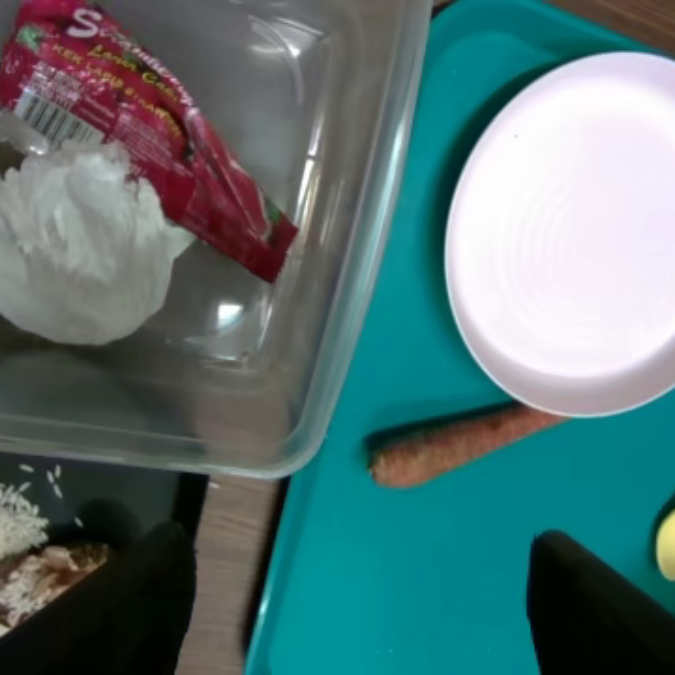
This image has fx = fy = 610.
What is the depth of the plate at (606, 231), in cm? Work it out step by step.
Actual span ≈ 18.9 cm
Edge pixels: (604, 55), (604, 413)
Span in pixels = 413 − 55 = 358 px
Distance = focal length × actual span ÷ span in pixels = 610 × 18.9 ÷ 358 = 32.2 cm
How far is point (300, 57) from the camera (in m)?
0.275
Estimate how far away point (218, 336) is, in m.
0.295
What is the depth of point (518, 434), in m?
0.336
